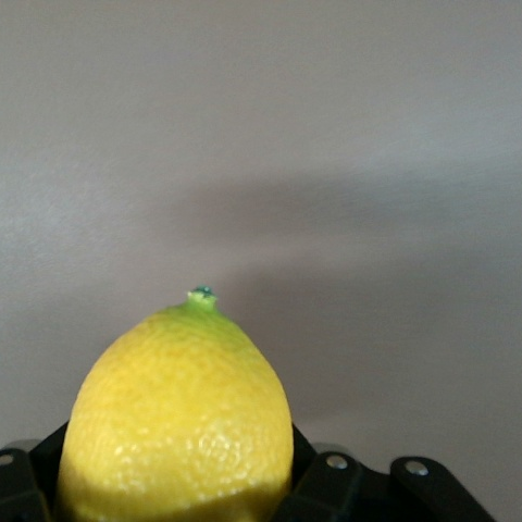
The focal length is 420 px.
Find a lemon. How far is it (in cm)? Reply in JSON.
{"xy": [179, 434], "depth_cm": 9.5}
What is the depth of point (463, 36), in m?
0.209
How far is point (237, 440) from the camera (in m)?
0.097
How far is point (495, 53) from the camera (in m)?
0.211
